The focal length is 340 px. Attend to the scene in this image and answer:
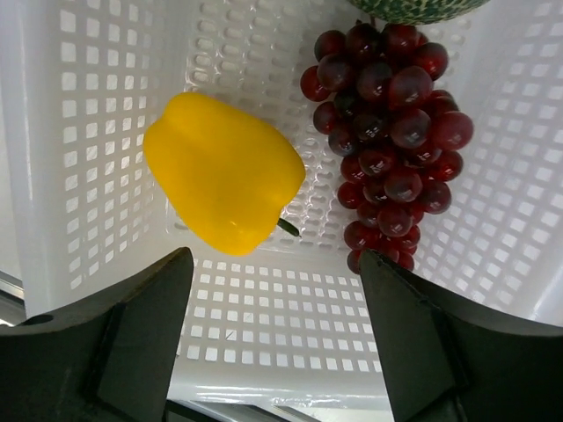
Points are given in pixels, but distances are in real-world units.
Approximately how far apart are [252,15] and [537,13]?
0.538 feet

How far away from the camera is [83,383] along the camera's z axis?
66 mm

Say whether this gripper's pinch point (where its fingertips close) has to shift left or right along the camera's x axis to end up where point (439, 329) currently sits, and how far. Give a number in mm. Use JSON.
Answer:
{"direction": "right", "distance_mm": 38}

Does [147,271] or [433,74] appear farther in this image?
[433,74]

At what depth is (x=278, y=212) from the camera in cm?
18.9

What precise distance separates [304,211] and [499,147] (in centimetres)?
13.3

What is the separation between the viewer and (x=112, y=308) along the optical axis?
0.08 m

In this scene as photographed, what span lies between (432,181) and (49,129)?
7.57 inches

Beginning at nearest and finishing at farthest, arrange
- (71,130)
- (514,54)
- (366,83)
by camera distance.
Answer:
(71,130) < (366,83) < (514,54)

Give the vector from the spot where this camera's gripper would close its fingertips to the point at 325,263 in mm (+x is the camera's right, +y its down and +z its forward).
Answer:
(36, 20, 126)

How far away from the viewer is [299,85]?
0.22 metres

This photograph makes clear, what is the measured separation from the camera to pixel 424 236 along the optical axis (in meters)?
0.26

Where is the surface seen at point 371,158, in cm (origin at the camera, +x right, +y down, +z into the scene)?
(5.0, -3.1, 19.2)

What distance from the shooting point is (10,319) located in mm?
271

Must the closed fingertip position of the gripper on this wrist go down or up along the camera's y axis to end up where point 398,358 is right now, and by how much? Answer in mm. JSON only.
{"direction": "down", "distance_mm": 25}

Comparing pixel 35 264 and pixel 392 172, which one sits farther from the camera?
pixel 392 172

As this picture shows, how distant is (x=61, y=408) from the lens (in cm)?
6.4

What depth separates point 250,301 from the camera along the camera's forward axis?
0.762 feet

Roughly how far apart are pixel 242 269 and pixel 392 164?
0.426 ft

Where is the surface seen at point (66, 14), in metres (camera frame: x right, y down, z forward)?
(-0.078, -0.072, 0.123)

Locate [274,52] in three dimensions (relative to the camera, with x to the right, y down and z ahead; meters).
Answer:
(-0.006, -0.101, 0.213)

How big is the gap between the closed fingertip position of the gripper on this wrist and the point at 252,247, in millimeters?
45

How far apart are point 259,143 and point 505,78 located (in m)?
0.16

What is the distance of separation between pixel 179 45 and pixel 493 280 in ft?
0.78

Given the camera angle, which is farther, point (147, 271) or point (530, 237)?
point (530, 237)

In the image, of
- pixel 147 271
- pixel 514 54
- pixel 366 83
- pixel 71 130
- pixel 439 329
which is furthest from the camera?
pixel 514 54

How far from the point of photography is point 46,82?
0.399 ft
